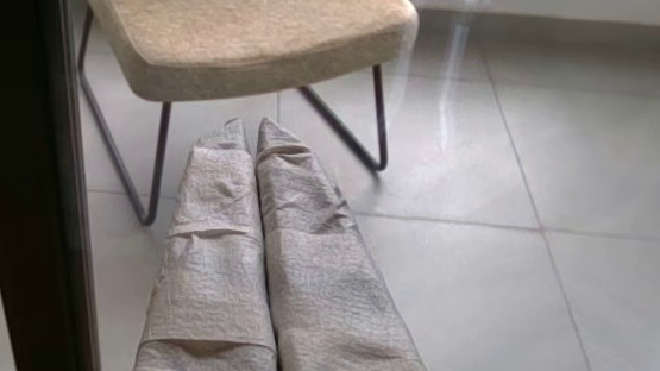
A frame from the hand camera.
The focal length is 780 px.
The surface at [501, 274] or the surface at [559, 56], farther from camera?
Options: the surface at [559, 56] | the surface at [501, 274]
Answer:
the surface at [559, 56]
Is it more than 3 meters from the camera to the surface at [472, 157]?
Options: No | Yes
Answer:
No
What's the z-distance of the surface at [64, 67] from the camera?
Options: 0.72 meters | 0.43 meters
Answer:
0.72 meters
Which one is less deep in the scene, the surface at [554, 158] or the surface at [646, 370]?
Options: the surface at [646, 370] | the surface at [554, 158]
Answer:
the surface at [646, 370]
Distance of the surface at [617, 95] from the lens?
Options: 2.22 meters | 7.18 meters | 12.91 meters | 3.99 meters
Answer:
2.22 meters
I need the actual distance from the surface at [472, 157] to the surface at [559, 56], not the on-screen one.
Options: 2.00 meters | 0.54 meters | 1.04 meters
Answer:
0.54 meters
